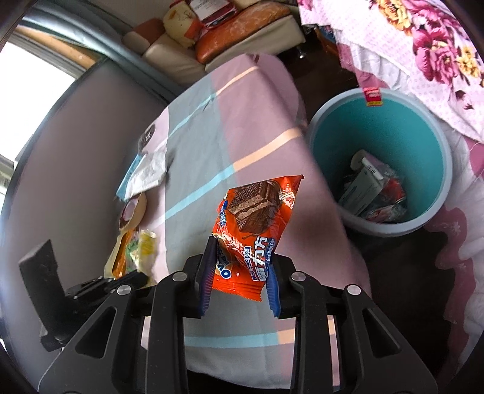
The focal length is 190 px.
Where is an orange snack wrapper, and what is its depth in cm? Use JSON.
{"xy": [254, 218], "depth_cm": 11.3}
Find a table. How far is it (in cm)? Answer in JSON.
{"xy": [242, 100], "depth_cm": 28.7}
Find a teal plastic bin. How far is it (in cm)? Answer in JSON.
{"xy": [338, 127], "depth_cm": 28.0}
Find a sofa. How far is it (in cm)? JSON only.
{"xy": [181, 58], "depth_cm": 82.8}
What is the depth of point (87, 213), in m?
0.487
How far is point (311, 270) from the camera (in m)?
0.151
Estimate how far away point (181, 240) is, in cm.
26.2
